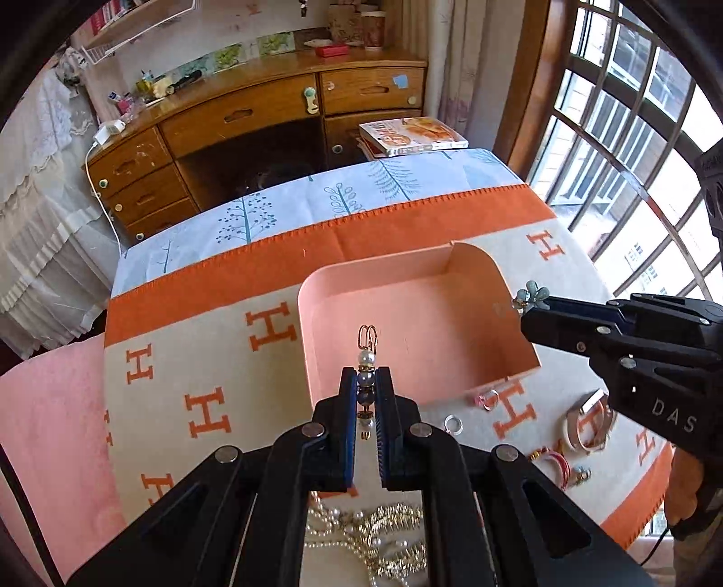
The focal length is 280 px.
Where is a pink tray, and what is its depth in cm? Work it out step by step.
Location: (443, 316)
Endpoints: (402, 253), (428, 401)
Apparent size = √((428 - 402)² + (401 - 253)²) = 150 px
True size ≈ 13.1 cm
Distance = focal length · true size / apparent size = 280 · 13.1 / 150 = 24.5 cm
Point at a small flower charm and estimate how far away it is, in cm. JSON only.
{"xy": [528, 298], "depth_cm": 13.5}
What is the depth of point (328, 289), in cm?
25.7
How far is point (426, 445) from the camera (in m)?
0.071
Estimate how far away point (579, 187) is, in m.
1.018
